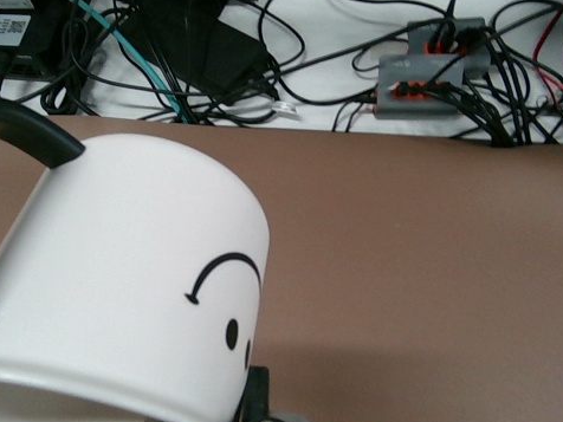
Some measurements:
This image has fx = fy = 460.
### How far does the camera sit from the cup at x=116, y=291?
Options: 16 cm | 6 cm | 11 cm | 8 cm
11 cm

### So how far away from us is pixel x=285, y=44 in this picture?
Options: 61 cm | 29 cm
61 cm

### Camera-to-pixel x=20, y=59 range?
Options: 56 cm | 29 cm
56 cm

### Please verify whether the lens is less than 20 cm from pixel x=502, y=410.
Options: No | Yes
No

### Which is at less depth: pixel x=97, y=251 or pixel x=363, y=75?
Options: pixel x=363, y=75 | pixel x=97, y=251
pixel x=97, y=251

